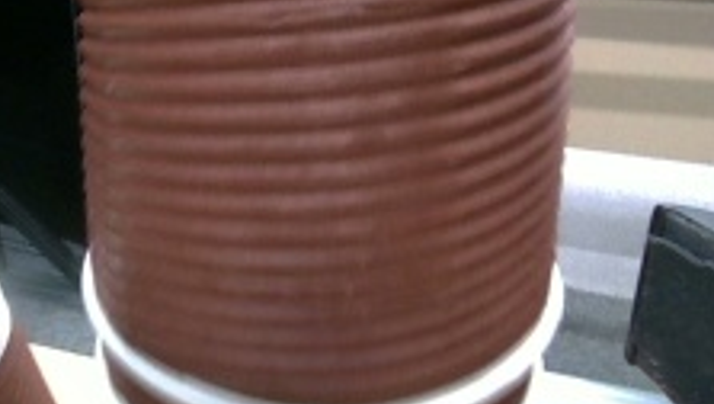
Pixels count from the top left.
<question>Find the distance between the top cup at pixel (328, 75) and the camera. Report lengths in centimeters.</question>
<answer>8.6 centimeters.</answer>
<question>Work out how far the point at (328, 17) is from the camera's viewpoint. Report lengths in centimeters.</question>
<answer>8.4 centimeters.</answer>
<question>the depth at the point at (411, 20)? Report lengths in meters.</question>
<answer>0.086 meters.</answer>
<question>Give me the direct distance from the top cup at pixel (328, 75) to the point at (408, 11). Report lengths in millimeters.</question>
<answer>12 millimeters.</answer>
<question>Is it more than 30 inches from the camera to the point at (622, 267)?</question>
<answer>Yes.</answer>
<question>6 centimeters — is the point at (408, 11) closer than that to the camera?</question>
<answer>No.</answer>
